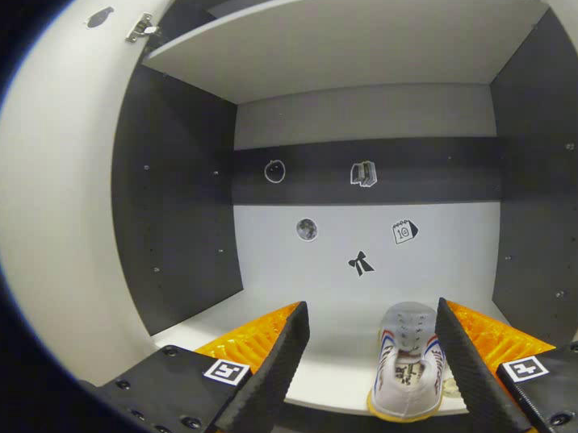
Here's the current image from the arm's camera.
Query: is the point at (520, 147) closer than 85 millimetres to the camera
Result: No.
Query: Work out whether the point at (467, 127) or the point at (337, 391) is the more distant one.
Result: point at (467, 127)
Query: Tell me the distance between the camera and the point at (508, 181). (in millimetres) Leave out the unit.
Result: 262
